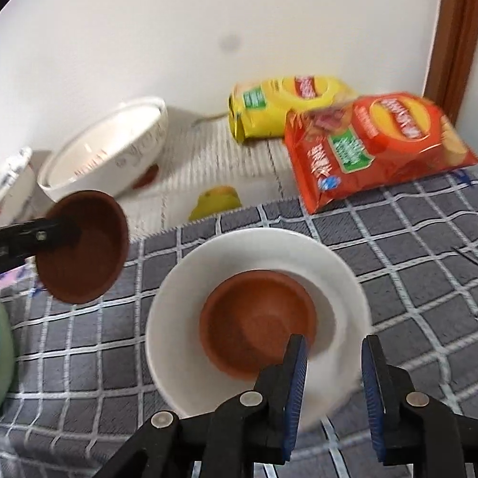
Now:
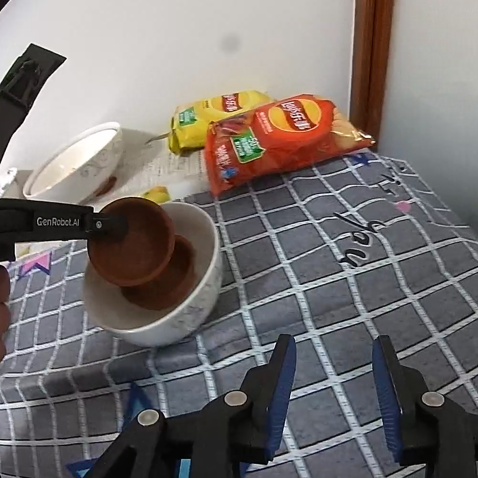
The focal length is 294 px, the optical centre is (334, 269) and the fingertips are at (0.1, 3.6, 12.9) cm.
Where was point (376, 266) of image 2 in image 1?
out of view
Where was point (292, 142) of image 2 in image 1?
[402, 153]
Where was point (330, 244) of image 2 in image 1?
[462, 293]
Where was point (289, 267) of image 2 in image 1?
[423, 320]
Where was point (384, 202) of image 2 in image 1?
out of view
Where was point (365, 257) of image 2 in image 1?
out of view
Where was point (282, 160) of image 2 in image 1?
[389, 173]
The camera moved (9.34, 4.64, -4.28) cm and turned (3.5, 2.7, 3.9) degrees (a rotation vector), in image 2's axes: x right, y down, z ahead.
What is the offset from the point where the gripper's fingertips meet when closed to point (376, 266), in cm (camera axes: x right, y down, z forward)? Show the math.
In image 1: out of view, so can't triangulate
Depth by eye ≈ 24.3 cm
Right of the camera = (x - centre x) * depth / focal length = (376 - 334) * 24.3 / 294 = 3.5 cm
Down from the camera = (y - centre y) * depth / focal length = (266 - 269) * 24.3 / 294 = -0.2 cm
Offset = (right, down, depth) - fingertips = (3.5, -0.2, 24.3) - (0.1, 3.6, 12.9) = (3.4, -3.8, 11.4) cm
Between the fingers? no
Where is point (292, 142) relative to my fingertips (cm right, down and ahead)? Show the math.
In image 1: (402, 153)
Lens distortion: too large to triangulate
Depth by eye ≈ 31.0 cm
Right of the camera ≈ -4.8 cm
Down from the camera ≈ -14.5 cm
Offset = (right, down, depth) - fingertips = (-4.8, -14.5, 31.0) - (0.1, 3.6, 12.9) = (-4.9, -18.1, 18.1) cm
Between the fingers? no
